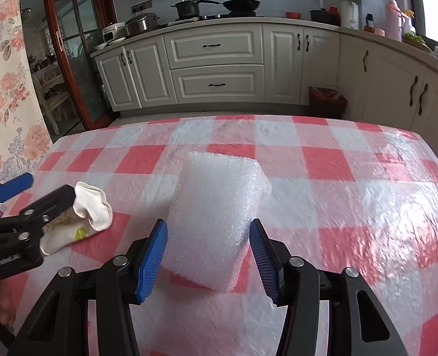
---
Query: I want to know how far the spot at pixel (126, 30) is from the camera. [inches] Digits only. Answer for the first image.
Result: 49.5
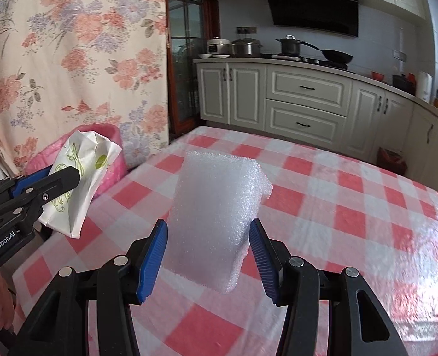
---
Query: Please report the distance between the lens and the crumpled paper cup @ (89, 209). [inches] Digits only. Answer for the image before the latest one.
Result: 5.7
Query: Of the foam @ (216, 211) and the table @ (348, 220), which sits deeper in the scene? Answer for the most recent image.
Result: table
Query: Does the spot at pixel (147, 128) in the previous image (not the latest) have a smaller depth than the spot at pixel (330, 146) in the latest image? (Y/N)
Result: Y
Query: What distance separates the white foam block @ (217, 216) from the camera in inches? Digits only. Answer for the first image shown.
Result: 4.5
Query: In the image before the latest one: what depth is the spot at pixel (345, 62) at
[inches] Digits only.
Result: 37.6
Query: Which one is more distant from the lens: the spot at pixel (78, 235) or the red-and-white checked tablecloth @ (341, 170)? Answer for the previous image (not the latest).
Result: red-and-white checked tablecloth @ (341, 170)
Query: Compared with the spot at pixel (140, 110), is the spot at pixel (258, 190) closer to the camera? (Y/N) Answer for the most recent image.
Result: Y
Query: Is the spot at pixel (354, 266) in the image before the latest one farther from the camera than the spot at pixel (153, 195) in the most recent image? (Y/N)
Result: N
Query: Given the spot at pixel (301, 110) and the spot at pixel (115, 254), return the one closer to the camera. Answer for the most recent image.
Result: spot at pixel (115, 254)
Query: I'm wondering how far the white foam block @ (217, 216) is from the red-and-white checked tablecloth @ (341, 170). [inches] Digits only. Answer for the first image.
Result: 6.4
